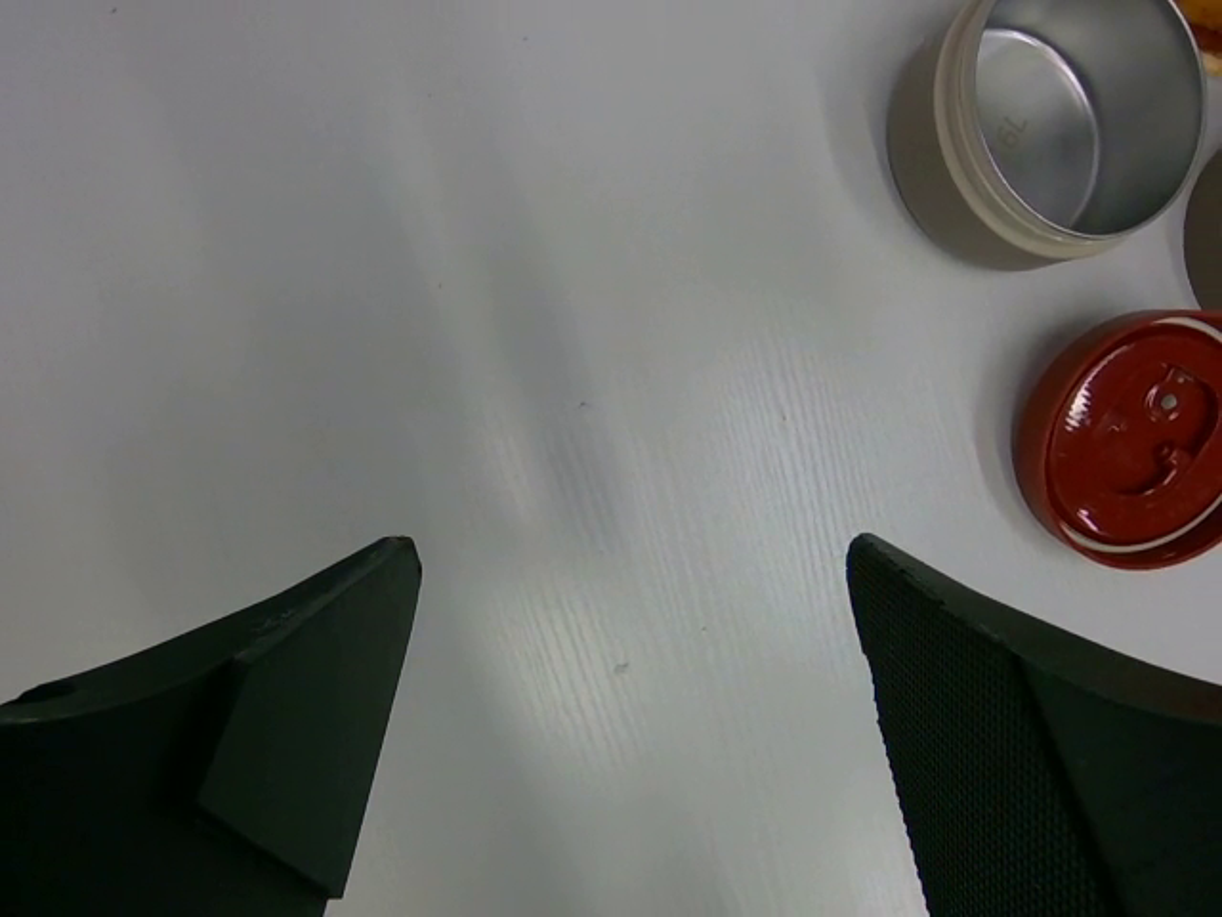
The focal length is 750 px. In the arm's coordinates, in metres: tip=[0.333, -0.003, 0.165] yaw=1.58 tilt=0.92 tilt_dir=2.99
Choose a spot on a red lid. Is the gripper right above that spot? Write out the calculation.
Red lid: at (1117, 447)
Going straight down, the gripper lands at: (551, 520)
Error right in the picture ~ 0.253 m
Error up in the picture ~ 0.031 m
Picture right, in the arm's axes = (cos(yaw), sin(yaw)) = (cos(1.58), sin(1.58)) = (-0.009, 1.000)
Picture up, in the arm's axes = (-sin(yaw), cos(yaw)) = (-1.000, -0.009)
Move = error right * picture right + error up * picture up = 0.253 * (-0.009, 1.000) + 0.031 * (-1.000, -0.009) = (-0.033, 0.253) m
Target = tip + move = (0.333, -0.003) + (-0.033, 0.253) = (0.300, 0.250) m
Distance to move = sqrt((-0.033)**2 + 0.253**2) = 0.255 m
Lined up (within 0.02 m)? 0.255 >= 0.02, so no
